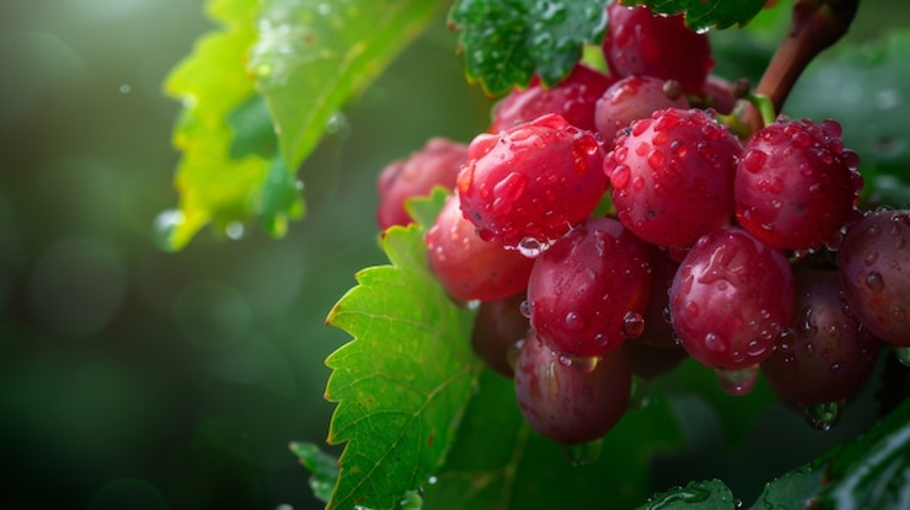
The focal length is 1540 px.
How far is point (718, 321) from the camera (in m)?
0.216
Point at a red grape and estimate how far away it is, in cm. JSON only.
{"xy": [531, 180], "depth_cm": 22.3}
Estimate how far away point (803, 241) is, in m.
0.218
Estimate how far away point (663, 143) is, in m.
0.220
